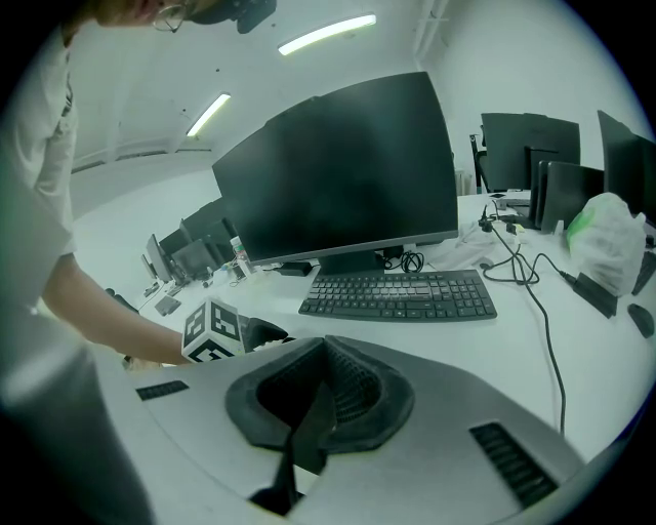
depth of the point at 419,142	20.2 cm
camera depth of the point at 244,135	280.4 cm
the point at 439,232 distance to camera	26.5 cm
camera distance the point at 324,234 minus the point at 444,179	12.0 cm
